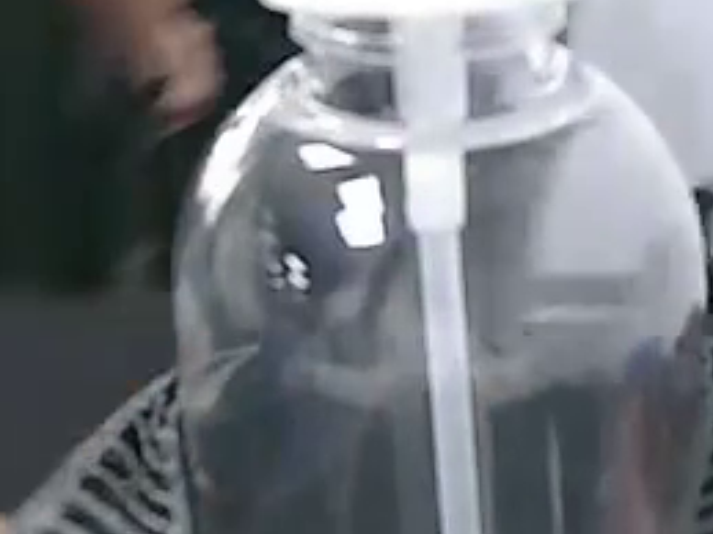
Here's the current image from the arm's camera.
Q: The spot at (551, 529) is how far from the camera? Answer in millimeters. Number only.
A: 105
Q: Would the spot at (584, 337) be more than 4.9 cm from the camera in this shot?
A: Yes
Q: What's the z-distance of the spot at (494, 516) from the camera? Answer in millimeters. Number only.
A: 104
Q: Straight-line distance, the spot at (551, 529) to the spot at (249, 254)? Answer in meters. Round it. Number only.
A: 0.03
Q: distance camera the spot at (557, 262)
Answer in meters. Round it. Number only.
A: 0.10
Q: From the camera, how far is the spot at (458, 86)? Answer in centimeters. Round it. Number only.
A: 10
